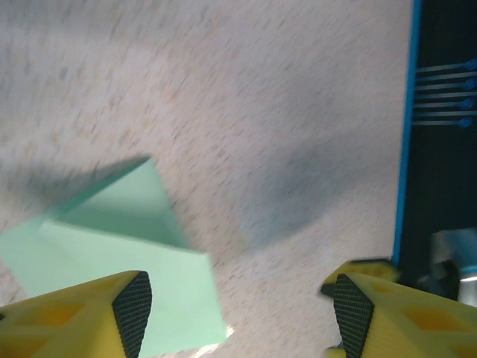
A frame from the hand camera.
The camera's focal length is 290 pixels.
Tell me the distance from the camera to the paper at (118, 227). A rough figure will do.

Approximately 18 centimeters.

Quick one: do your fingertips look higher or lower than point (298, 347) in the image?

Higher.

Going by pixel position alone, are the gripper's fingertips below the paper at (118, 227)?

Yes.

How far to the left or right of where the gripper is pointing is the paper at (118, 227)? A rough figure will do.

Left 8 centimeters.

